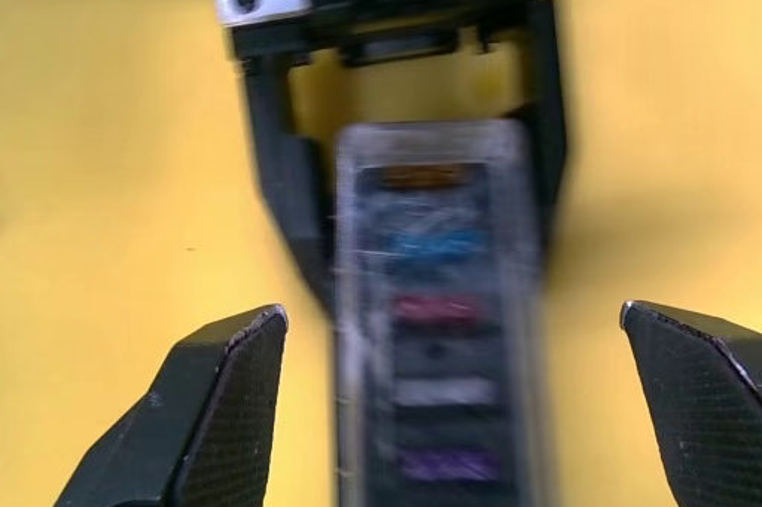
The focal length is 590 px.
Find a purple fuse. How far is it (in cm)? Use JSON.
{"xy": [423, 464], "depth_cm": 12.1}
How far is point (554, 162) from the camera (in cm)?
14.8
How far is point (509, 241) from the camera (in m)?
0.134
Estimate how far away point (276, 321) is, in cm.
10.5
